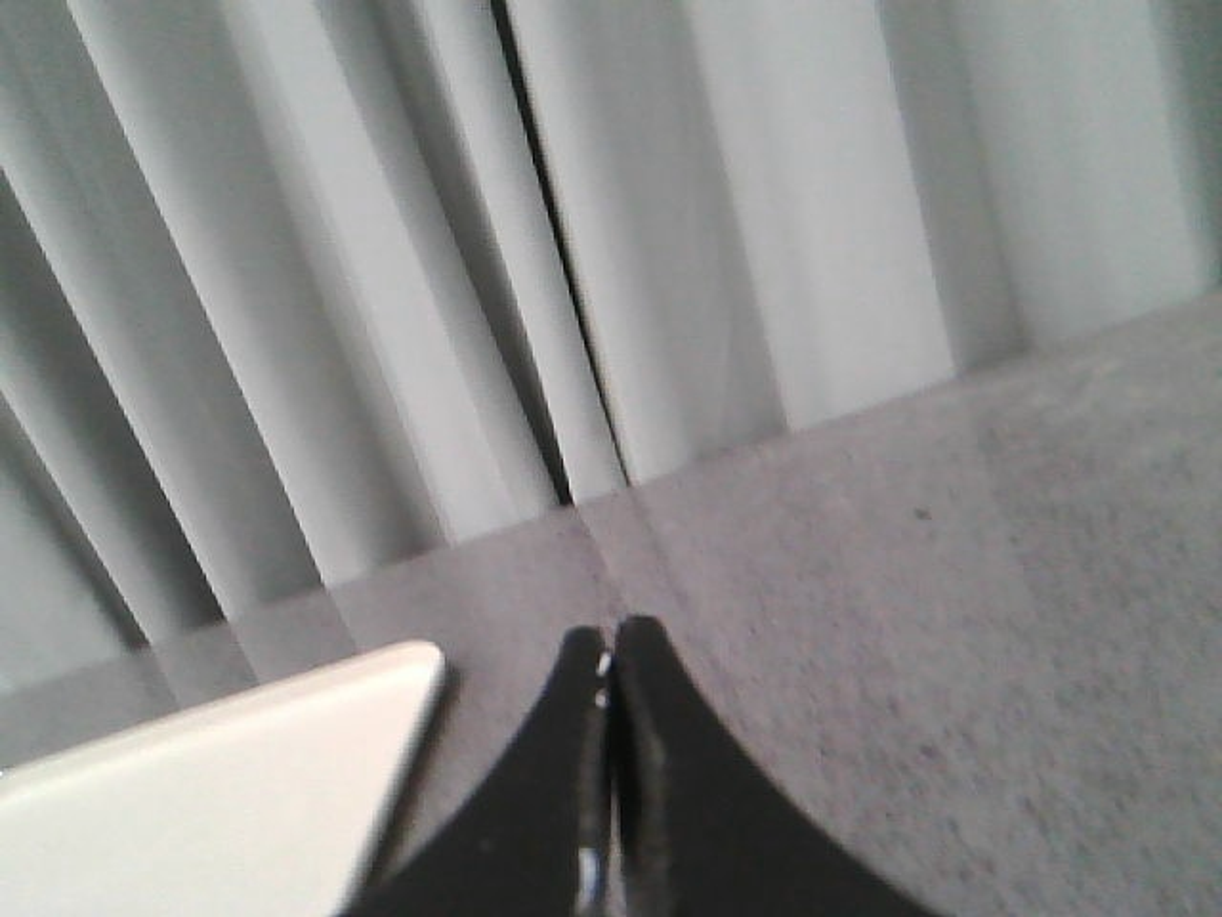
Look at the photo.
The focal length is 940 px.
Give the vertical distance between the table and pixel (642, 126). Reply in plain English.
It's 22 centimetres up.
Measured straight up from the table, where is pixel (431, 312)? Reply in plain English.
Its height is 16 centimetres.
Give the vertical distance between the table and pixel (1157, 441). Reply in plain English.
It's 0 centimetres up.
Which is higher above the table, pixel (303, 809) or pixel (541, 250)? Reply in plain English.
Pixel (541, 250) is higher.
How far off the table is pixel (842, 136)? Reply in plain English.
It's 17 centimetres up.
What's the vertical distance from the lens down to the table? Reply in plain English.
It's 20 centimetres up.
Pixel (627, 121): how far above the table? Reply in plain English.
It's 23 centimetres up.
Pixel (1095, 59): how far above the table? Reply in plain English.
It's 16 centimetres up.
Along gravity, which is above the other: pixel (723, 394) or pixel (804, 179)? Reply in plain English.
It's pixel (804, 179).
